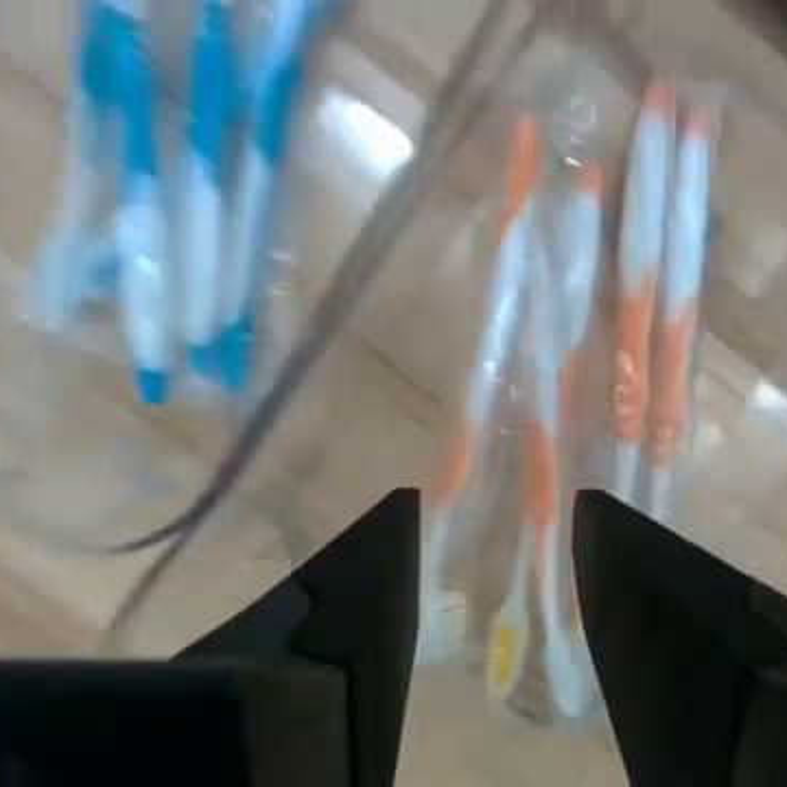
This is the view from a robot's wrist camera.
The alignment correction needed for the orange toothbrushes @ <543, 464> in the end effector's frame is 3.0 cm to the right and 5.6 cm down.
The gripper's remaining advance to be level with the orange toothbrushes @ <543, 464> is 13.4 cm.
